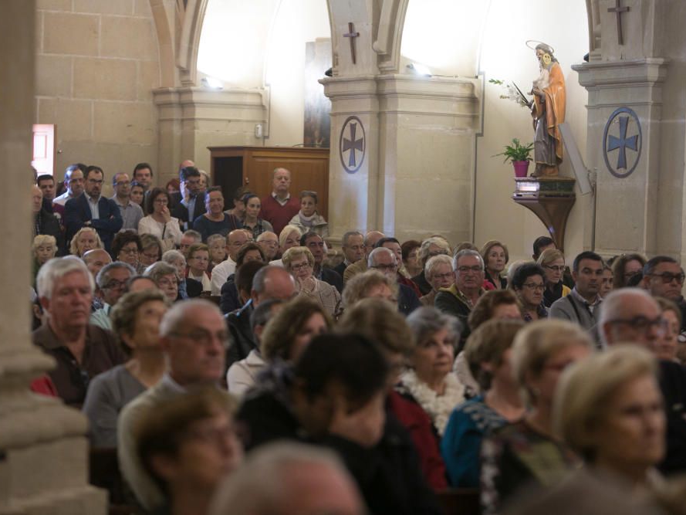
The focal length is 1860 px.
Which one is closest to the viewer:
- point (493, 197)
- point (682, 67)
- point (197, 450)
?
point (197, 450)

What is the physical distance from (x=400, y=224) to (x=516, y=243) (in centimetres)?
141

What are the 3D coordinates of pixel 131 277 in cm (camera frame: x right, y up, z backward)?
(-104, -10, -910)

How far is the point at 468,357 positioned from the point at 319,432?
5.02ft

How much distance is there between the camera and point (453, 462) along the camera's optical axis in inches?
223

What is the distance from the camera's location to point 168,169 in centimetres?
2393

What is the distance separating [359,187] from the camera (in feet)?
63.5

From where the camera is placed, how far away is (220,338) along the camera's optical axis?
5.50 meters

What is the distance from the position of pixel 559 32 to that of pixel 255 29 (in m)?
5.85

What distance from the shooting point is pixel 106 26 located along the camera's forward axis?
2336 cm

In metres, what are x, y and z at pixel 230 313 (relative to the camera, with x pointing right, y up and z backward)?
(-0.55, -0.27, -9.04)

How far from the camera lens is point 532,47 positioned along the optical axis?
19.1m

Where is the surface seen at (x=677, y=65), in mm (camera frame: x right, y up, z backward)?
(2710, 1558, -15060)

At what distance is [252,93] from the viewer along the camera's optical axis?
23754 mm

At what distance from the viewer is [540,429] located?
16.0 feet

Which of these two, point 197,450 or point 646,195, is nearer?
point 197,450

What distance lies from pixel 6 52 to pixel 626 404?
199 centimetres

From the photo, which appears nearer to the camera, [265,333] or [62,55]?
[265,333]

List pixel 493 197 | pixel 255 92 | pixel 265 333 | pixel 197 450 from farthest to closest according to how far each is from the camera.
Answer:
pixel 255 92
pixel 493 197
pixel 265 333
pixel 197 450

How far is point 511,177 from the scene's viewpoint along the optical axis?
1975 cm

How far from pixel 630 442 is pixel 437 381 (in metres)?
2.49

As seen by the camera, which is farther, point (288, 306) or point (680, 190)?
point (680, 190)

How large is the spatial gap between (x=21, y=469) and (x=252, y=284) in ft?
15.1
